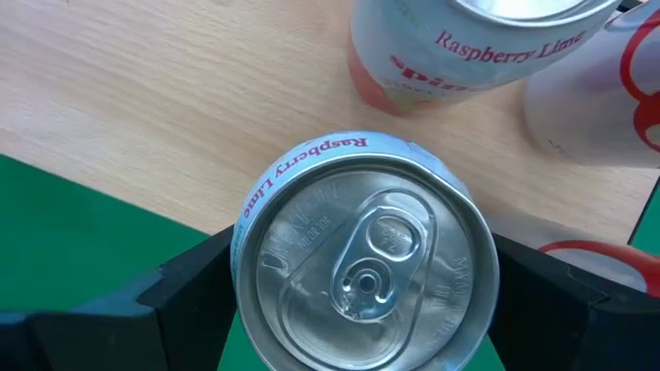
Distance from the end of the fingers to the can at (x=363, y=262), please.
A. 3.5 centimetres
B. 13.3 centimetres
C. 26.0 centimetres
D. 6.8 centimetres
A.
